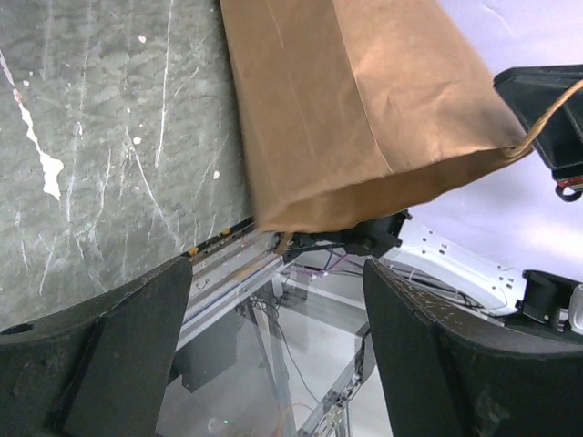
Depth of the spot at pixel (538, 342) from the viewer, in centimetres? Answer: 6.8 cm
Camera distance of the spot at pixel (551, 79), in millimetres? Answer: 200 mm
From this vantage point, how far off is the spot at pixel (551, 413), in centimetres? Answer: 4.6 cm
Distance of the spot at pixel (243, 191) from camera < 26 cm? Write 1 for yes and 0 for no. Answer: 0
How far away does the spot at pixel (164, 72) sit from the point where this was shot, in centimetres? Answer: 35.6 cm
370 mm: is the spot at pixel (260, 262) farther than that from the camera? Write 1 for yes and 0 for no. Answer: 1
